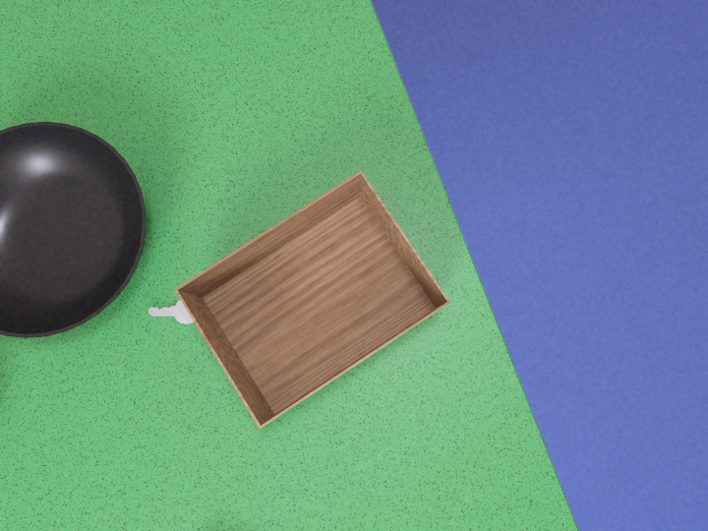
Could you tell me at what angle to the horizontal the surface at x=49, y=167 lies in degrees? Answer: 38
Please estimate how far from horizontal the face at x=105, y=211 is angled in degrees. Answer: 6
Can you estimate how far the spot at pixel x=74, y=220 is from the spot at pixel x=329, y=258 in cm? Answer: 22.4
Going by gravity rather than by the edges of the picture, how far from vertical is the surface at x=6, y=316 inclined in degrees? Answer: 35
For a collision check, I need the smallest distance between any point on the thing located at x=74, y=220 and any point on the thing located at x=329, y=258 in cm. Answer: 4.3
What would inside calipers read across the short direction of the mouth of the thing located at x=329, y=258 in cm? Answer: 11.6
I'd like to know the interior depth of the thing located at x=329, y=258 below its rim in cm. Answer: 6.8
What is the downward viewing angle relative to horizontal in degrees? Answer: 82
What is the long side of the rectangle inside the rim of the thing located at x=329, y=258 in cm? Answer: 16.1
